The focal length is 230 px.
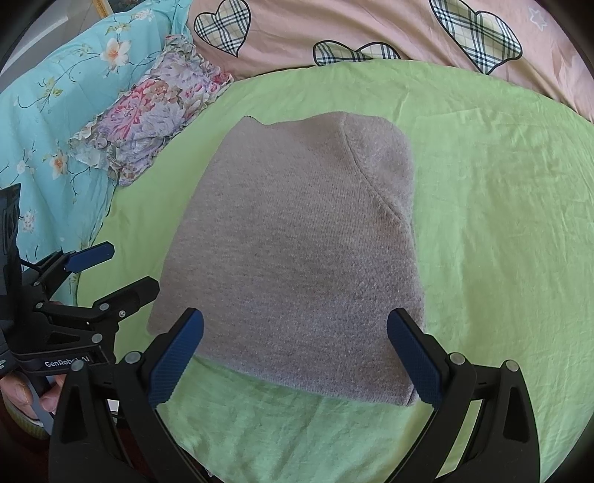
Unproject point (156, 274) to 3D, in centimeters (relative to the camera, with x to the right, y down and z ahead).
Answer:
(-17.7, 4.0, 25.3)

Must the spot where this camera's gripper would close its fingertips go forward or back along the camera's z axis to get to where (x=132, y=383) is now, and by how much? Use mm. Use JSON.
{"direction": "back", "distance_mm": 82}

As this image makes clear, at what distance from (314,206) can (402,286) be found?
0.285 feet

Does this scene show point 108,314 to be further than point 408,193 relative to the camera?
No

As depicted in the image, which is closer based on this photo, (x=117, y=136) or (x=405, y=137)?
(x=405, y=137)

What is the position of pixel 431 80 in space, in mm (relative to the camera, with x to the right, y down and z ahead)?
(256, -303, 283)

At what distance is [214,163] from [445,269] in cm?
25.0

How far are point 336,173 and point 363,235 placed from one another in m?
0.065

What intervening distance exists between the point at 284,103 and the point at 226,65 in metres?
0.316

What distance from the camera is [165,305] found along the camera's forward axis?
0.589ft

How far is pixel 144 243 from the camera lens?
0.294 meters

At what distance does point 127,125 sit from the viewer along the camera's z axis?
0.383m

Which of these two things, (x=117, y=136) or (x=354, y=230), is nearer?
(x=354, y=230)

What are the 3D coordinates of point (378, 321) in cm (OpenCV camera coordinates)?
(5.4, 5.0, 13.2)

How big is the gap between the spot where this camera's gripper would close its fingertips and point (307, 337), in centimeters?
2.9

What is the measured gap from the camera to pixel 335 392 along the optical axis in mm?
120

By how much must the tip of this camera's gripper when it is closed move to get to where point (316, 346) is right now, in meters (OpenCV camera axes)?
(0.014, 0.031, 0.007)

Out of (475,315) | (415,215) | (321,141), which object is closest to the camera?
(475,315)

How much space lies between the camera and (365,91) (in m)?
0.320

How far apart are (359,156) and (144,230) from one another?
33.1cm

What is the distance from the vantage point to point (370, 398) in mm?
111

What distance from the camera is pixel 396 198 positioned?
160 millimetres

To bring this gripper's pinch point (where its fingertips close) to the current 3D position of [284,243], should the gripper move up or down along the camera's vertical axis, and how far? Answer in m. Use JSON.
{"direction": "up", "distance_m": 0.036}

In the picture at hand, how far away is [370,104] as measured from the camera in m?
0.298

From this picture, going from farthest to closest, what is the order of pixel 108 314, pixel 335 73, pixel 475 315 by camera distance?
pixel 335 73, pixel 475 315, pixel 108 314

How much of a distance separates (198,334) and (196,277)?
0.091 m

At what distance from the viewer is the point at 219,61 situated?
47.3 cm
